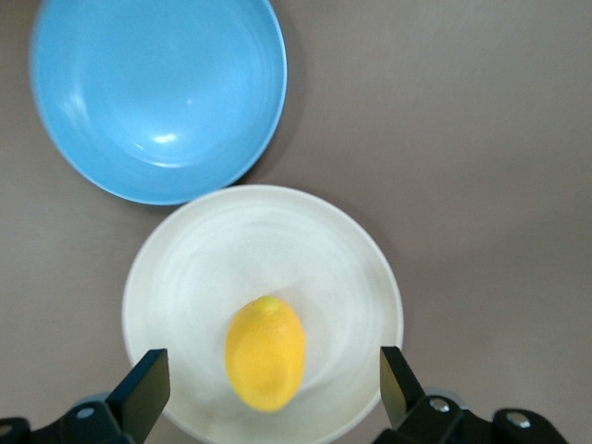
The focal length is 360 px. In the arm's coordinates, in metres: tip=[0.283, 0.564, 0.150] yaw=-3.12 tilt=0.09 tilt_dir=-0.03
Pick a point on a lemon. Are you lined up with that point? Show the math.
Lemon: pixel (265, 338)
Going straight down, the gripper lands at: (297, 278)
Error right in the picture ≈ -0.021 m
Error up in the picture ≈ -0.033 m
Picture right, in the arm's axes = (cos(yaw), sin(yaw)) = (cos(-3.12), sin(-3.12)) = (-1.000, -0.022)
Picture up, in the arm's axes = (-sin(yaw), cos(yaw)) = (0.022, -1.000)
Move = error right × picture right + error up × picture up = -0.021 × (-1.000, -0.022) + (-0.033) × (0.022, -1.000) = (0.020, 0.033) m
Target = tip + move = (0.283, 0.564) + (0.020, 0.033) = (0.303, 0.597) m
Length of the move = √(0.020² + 0.033²) = 0.039 m
Lined up (within 0.02 m)? 0.039 ≥ 0.02, so no
